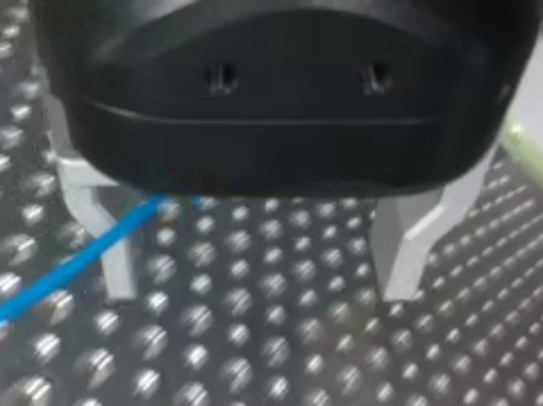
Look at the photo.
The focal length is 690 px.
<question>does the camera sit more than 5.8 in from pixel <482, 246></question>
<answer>Yes.</answer>
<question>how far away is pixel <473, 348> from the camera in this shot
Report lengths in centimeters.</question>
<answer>28.4 cm.</answer>
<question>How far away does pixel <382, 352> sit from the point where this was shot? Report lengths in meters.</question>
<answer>0.248 m.</answer>
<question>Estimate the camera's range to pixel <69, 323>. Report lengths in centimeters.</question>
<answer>17.8 cm.</answer>
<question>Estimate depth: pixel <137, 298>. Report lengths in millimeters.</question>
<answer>198 mm.</answer>
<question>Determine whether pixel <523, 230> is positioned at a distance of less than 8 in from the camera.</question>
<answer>No.</answer>
